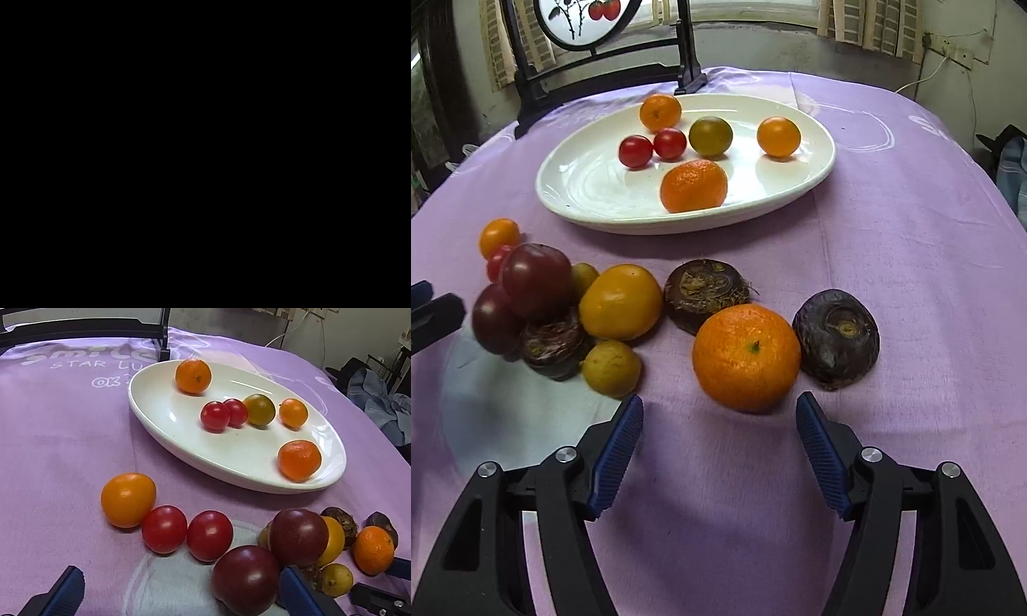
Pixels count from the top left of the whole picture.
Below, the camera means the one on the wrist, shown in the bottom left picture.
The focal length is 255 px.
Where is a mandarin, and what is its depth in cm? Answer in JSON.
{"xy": [374, 549], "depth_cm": 16.5}
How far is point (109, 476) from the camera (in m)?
0.200
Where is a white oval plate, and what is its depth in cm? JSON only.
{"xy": [169, 422], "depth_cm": 25.5}
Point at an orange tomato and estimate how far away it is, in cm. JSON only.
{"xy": [128, 499], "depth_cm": 15.7}
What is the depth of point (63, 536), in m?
0.159
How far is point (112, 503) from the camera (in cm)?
15.6
